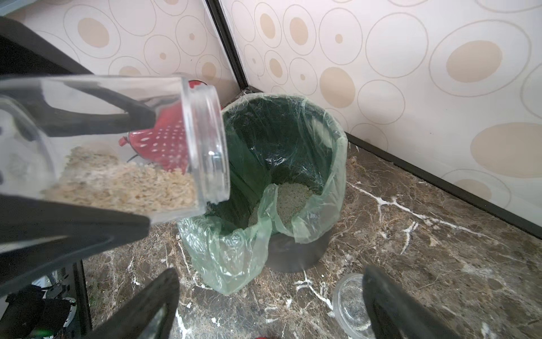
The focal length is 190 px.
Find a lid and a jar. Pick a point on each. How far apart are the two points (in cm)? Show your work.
Lid: pixel (349, 305), depth ≈ 32.6 cm
Jar: pixel (110, 143), depth ≈ 8.5 cm
Difference across the image ≈ 31.1 cm
Depth difference = 32.6 - 8.5 = 24.1 cm
Total distance = √(difference across the image² + depth difference²) = √(31.1² + 24.1²) = 39.3 cm
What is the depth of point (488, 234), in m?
0.333
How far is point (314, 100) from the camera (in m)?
0.574
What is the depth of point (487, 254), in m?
0.319
